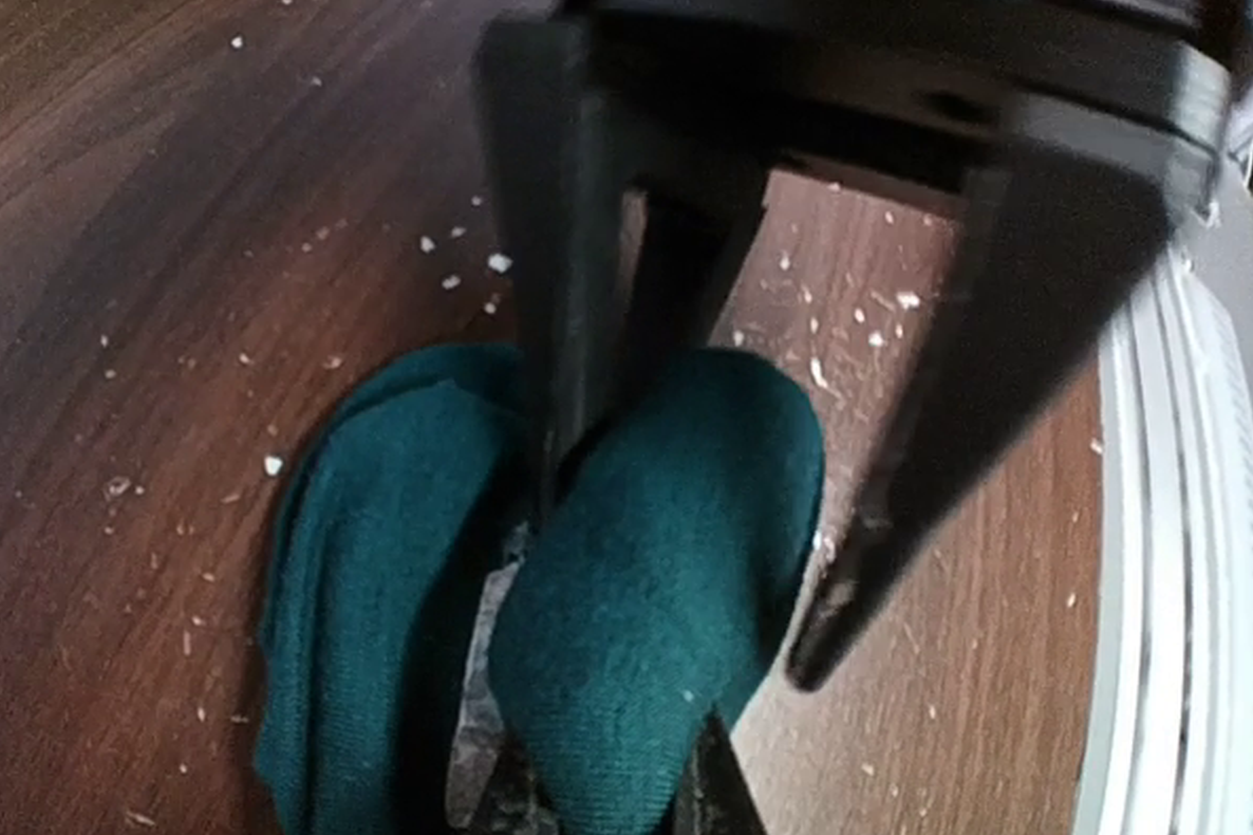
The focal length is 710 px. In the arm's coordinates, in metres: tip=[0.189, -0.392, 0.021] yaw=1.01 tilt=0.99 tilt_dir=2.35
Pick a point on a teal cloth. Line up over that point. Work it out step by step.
Teal cloth: at (653, 599)
Going straight down, the gripper lands at: (615, 730)
Offset right in the picture ≈ -0.005 m (as if seen from straight overhead; perspective puts the point's pixel right of the landing spot)
Offset up in the picture ≈ 0.015 m
Picture right, in the arm's axes = (cos(yaw), sin(yaw)) = (cos(1.01), sin(1.01)) = (0.532, 0.847)
Picture up, in the arm's axes = (-sin(yaw), cos(yaw)) = (-0.847, 0.532)
Move = offset right · picture right + offset up · picture up = -0.005 · (0.532, 0.847) + 0.015 · (-0.847, 0.532) = (-0.015, 0.004) m
Goal = tip + move = (0.189, -0.392) + (-0.015, 0.004) = (0.174, -0.388) m
Length of the move = √((-0.015)² + 0.004²) = 0.016 m
Lined up before the move (within 0.02 m)? 0.016 < 0.02, so yes
